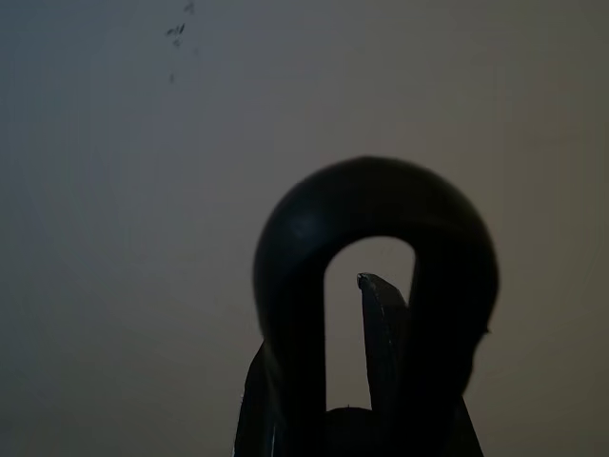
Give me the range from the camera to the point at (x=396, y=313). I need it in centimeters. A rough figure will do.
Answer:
9
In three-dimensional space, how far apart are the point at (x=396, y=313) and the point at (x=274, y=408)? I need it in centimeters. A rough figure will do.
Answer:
3
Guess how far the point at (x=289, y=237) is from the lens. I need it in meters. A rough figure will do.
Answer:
0.11
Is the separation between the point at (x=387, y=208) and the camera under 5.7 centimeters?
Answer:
nope
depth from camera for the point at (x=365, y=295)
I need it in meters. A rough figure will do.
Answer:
0.11
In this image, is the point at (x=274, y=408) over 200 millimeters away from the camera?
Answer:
nope
